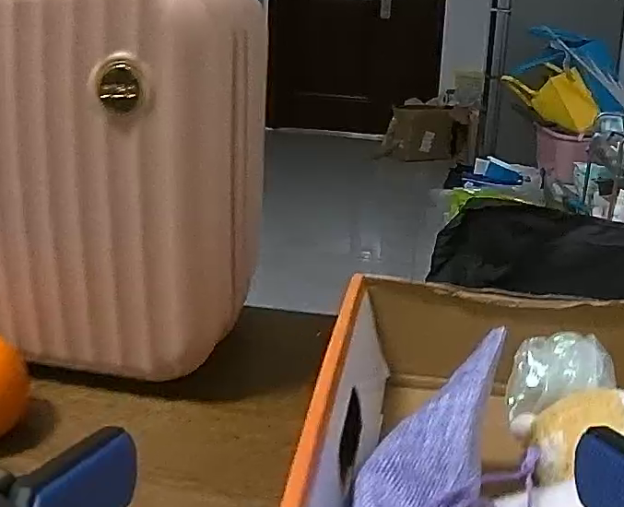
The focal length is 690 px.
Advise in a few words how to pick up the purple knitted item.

Pinch the fabric gently.

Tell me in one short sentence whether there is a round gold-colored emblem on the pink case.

Yes, the pink case has a round gold-colored emblem.

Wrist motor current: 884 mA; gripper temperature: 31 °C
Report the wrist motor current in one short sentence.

The wrist motor current is 884 mA.

So how far away from us is the purple knit pouch near column 436, row 477 in this picture? [centimetres]

23.7

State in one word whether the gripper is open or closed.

Open.

